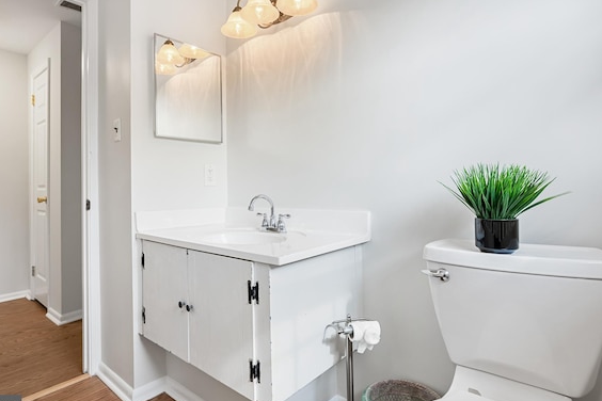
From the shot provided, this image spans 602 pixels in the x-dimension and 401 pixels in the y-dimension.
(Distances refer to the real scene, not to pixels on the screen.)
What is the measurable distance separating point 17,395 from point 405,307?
1886 mm

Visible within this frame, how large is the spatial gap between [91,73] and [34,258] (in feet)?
7.06

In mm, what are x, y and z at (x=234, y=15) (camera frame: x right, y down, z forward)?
(-311, -861, 1512)

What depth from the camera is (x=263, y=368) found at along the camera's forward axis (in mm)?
1021

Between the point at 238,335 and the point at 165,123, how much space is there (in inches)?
43.0

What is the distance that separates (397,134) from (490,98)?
0.33m

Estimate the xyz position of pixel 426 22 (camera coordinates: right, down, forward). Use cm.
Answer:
(46, -66, 123)

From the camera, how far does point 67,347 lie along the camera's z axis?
2.13m

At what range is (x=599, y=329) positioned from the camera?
823mm

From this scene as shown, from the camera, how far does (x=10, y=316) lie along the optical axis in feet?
8.60

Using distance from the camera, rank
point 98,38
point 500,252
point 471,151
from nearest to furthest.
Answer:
1. point 500,252
2. point 471,151
3. point 98,38

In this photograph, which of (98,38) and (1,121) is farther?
(1,121)

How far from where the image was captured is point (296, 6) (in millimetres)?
1376

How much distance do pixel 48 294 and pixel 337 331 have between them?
8.52 feet

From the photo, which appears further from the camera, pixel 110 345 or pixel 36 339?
pixel 36 339

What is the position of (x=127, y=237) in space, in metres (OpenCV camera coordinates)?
(-0.82, 0.17, 1.55)

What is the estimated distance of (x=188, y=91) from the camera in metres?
1.72

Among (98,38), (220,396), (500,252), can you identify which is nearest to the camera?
(500,252)

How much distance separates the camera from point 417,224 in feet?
4.19

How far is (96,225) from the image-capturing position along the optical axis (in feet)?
5.76

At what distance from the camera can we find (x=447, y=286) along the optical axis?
1.00 metres

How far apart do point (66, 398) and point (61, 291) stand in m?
1.15

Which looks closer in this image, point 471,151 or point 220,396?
point 471,151
